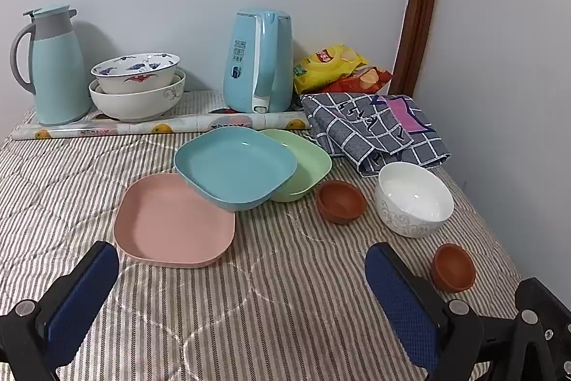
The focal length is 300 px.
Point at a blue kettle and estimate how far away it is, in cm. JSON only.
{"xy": [259, 62], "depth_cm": 48.0}
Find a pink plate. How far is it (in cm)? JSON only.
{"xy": [163, 225], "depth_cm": 35.9}
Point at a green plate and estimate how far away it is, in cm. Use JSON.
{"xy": [315, 162], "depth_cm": 46.7}
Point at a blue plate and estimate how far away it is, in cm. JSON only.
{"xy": [235, 167], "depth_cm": 41.0}
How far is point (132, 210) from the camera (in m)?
0.364
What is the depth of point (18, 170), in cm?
42.1
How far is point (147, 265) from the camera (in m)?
0.312
